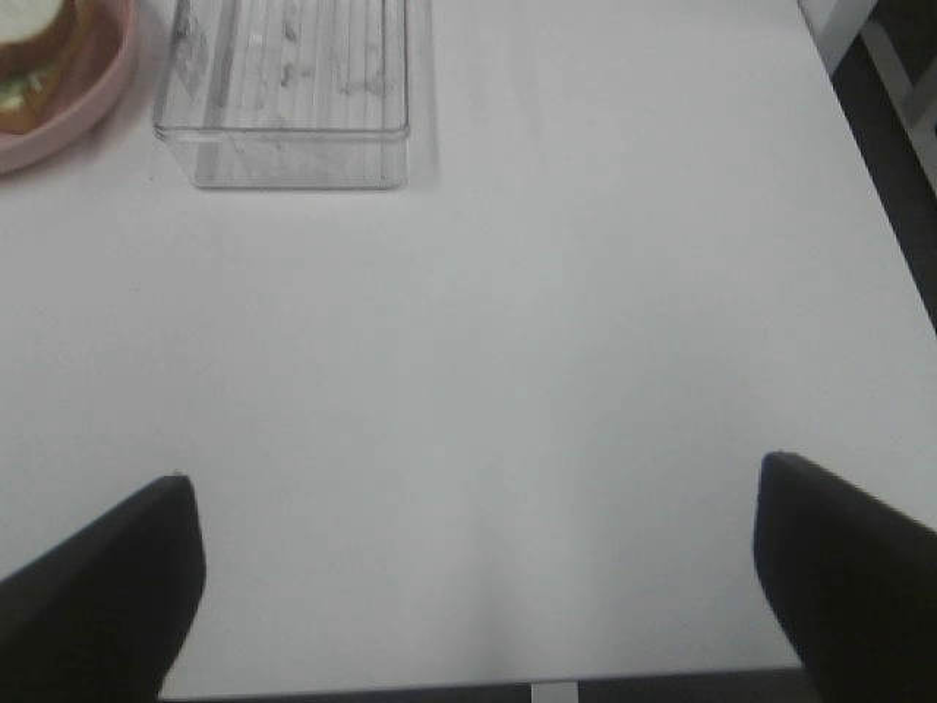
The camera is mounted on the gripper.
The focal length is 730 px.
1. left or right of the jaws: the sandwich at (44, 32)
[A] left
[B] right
A
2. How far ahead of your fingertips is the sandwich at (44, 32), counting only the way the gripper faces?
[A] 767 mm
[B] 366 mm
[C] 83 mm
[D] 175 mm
B
